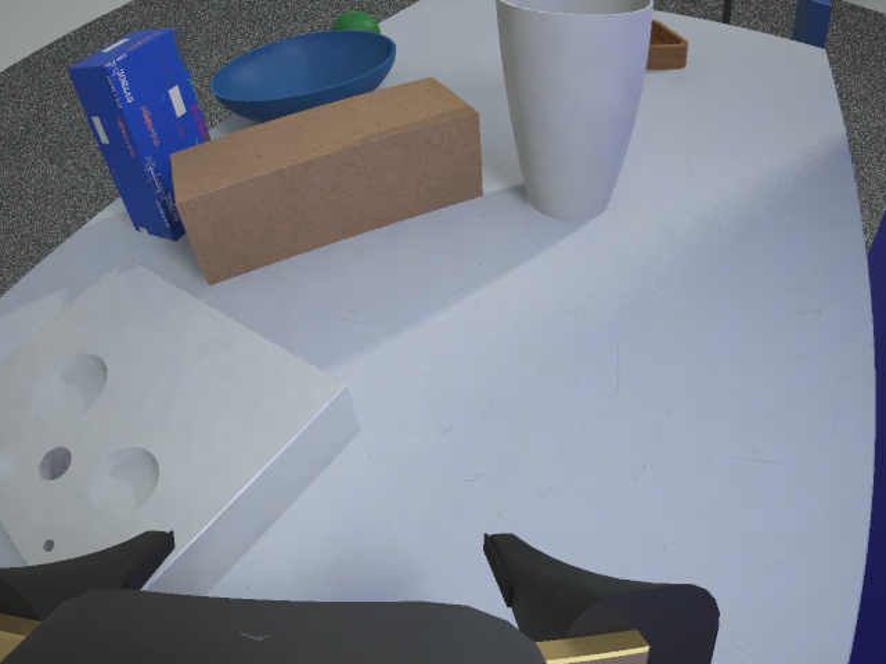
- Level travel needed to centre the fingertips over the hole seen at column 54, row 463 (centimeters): 16.5
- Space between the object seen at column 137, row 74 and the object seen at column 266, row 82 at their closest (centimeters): 5.8
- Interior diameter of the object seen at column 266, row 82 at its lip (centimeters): 16.8
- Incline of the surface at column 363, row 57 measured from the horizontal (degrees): 48
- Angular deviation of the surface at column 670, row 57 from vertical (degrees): 0
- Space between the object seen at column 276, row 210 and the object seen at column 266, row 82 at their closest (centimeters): 5.6
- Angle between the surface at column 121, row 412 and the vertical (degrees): 90
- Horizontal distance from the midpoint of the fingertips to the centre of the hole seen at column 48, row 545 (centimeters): 14.1
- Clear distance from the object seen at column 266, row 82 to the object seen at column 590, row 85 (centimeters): 14.6
